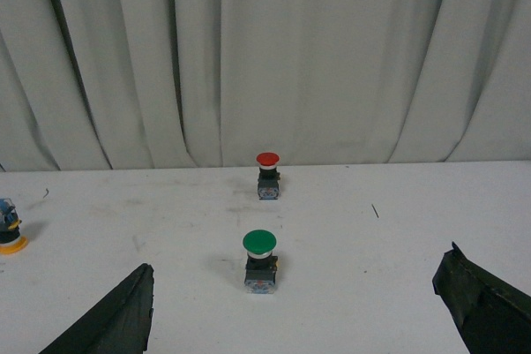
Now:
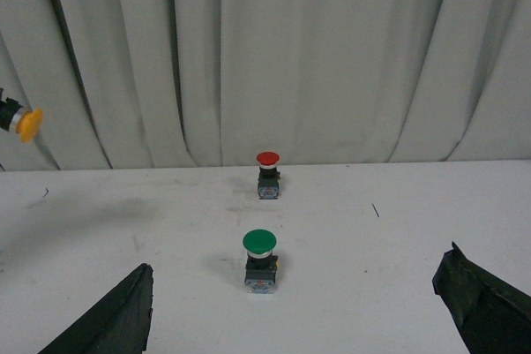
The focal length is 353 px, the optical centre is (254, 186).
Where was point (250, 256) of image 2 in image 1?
[249, 256]
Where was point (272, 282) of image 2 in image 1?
[272, 282]
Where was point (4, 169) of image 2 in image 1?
[5, 169]
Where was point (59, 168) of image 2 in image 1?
[59, 168]
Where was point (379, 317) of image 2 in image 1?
[379, 317]
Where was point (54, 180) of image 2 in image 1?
[54, 181]
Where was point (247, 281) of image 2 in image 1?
[247, 281]
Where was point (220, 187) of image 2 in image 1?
[220, 188]
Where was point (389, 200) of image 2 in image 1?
[389, 201]
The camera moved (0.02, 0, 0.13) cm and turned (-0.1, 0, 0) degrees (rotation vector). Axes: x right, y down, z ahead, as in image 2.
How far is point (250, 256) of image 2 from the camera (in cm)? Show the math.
Same point in image 1: (249, 256)
Lens distortion: small
With the camera's turn undone = (249, 256) rotated by (0.1, 0, 0) degrees = (249, 255)
Disparity in x = 249 - 250 = -1 px, too small to triangulate
Estimated depth ≈ 39.8 cm
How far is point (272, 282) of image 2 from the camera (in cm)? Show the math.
Same point in image 1: (272, 282)
Lens distortion: small
With the camera's turn undone = (272, 282) rotated by (0.1, 0, 0) degrees = (272, 281)
Disparity in y = 281 - 282 = -1 px, too small to triangulate
Estimated depth ≈ 41.0 cm
